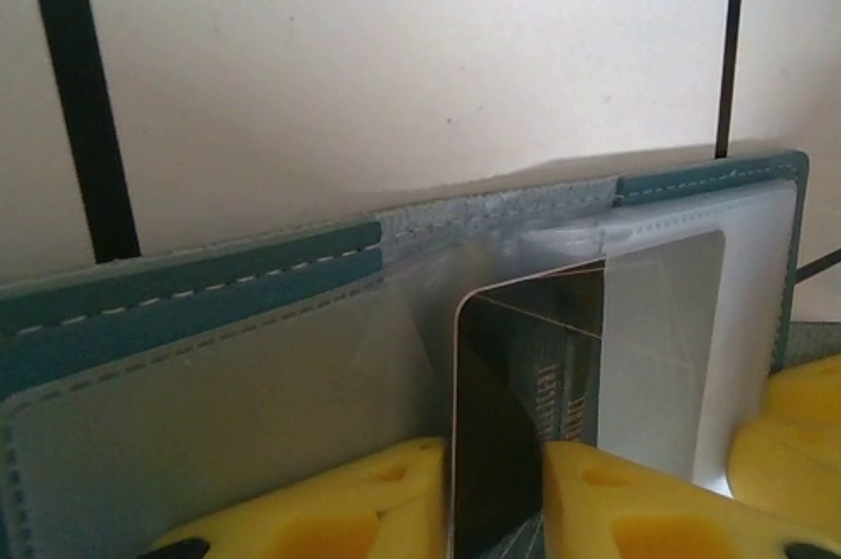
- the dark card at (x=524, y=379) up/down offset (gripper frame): up by 15 mm
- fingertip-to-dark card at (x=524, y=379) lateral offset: right by 4 mm
